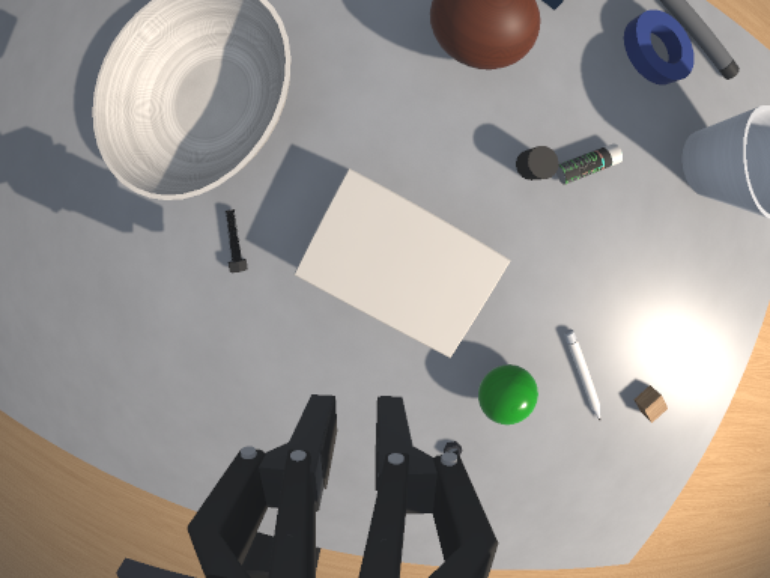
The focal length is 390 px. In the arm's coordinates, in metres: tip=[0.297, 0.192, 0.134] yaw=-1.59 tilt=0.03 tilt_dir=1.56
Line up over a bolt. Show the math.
Bolt: at (235, 246)
Where the gripper would land: (374, 315)
Gap right in the picture ≈ -0.094 m
Gap up in the picture ≈ 0.049 m
Picture right, in the arm's axes = (cos(yaw), sin(yaw)) = (cos(-1.59), sin(-1.59)) = (-0.019, -1.000)
Picture up, in the arm's axes = (-sin(yaw), cos(yaw)) = (1.000, -0.019)
Move = gap right × picture right + gap up × picture up = -0.094 × (-0.019, -1.000) + 0.049 × (1.000, -0.019) = (0.051, 0.093) m
Target = tip + move = (0.297, 0.192) + (0.051, 0.093) = (0.348, 0.285) m
Length of the move = √(0.051² + 0.093²) = 0.106 m
Lined up to begin with (within 0.02 m)? 0.106 ≥ 0.02, so no
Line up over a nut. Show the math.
Nut: at (453, 446)
Where the gripper would land: (374, 315)
Gap right in the picture ≈ 0.062 m
Gap up in the picture ≈ -0.105 m
Picture right, in the arm's axes = (cos(yaw), sin(yaw)) = (cos(-1.59), sin(-1.59)) = (-0.019, -1.000)
Picture up, in the arm's axes = (-sin(yaw), cos(yaw)) = (1.000, -0.019)
Move = gap right × picture right + gap up × picture up = 0.062 × (-0.019, -1.000) + (-0.105) × (1.000, -0.019) = (-0.106, -0.060) m
Target = tip + move = (0.297, 0.192) + (-0.106, -0.060) = (0.191, 0.132) m
Length of the move = √((-0.106)² + (-0.060)²) = 0.122 m
Lined up to begin with (within 0.02 m)? 0.122 ≥ 0.02, so no
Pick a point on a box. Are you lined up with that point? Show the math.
Box: at (400, 264)
Where the gripper would land: (374, 315)
Gap right in the picture ≈ 0.017 m
Gap up in the picture ≈ 0.042 m
Picture right, in the arm's axes = (cos(yaw), sin(yaw)) = (cos(-1.59), sin(-1.59)) = (-0.019, -1.000)
Picture up, in the arm's axes = (-sin(yaw), cos(yaw)) = (1.000, -0.019)
Move = gap right × picture right + gap up × picture up = 0.017 × (-0.019, -1.000) + 0.042 × (1.000, -0.019) = (0.042, -0.018) m
Target = tip + move = (0.297, 0.192) + (0.042, -0.018) = (0.339, 0.174) m
Length of the move = √(0.042² + (-0.018)²) = 0.046 m
Lined up (within 0.02 m)? 0.046 ≥ 0.02, so no
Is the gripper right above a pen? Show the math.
Pen: at (582, 371)
Where the gripper would land: (374, 315)
Gap right in the picture ≈ 0.159 m
Gap up in the picture ≈ -0.041 m
Picture right, in the arm's axes = (cos(yaw), sin(yaw)) = (cos(-1.59), sin(-1.59)) = (-0.019, -1.000)
Picture up, in the arm's axes = (-sin(yaw), cos(yaw)) = (1.000, -0.019)
Move = gap right × picture right + gap up × picture up = 0.159 × (-0.019, -1.000) + (-0.041) × (1.000, -0.019) = (-0.044, -0.158) m
Target = tip + move = (0.297, 0.192) + (-0.044, -0.158) = (0.253, 0.034) m
Length of the move = √((-0.044)² + (-0.158)²) = 0.164 m
Lined up (within 0.02 m)? 0.164 ≥ 0.02, so no
